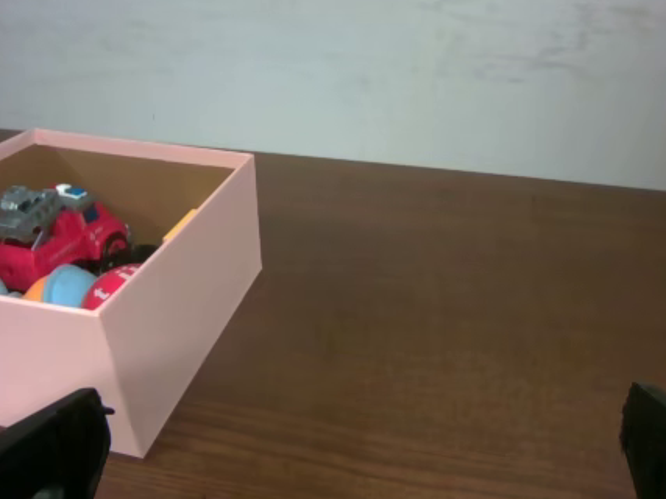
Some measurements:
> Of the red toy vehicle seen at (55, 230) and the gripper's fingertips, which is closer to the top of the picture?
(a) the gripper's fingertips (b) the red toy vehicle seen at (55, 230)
(b) the red toy vehicle seen at (55, 230)
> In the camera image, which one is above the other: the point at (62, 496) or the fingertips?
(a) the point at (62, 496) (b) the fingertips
(b) the fingertips
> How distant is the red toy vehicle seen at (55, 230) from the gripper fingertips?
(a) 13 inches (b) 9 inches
(a) 13 inches
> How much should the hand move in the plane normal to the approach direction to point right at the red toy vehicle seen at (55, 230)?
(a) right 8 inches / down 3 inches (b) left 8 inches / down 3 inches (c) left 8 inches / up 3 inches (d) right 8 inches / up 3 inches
(b) left 8 inches / down 3 inches
